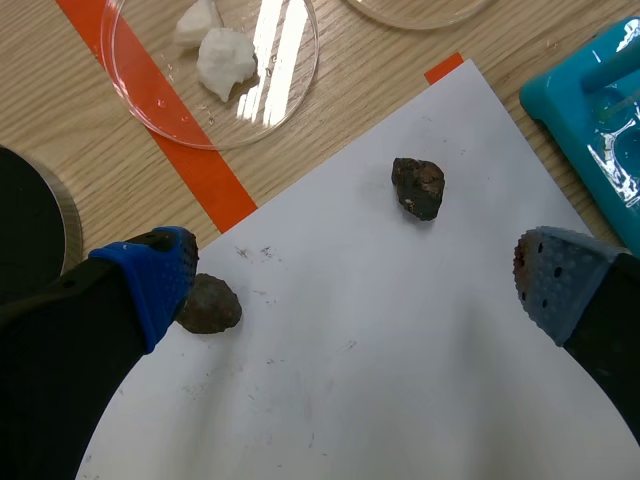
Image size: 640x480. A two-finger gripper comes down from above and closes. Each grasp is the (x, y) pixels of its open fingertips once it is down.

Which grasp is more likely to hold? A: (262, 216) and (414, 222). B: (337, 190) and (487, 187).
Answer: B

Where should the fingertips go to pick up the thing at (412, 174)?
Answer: [[365, 185], [458, 194]]

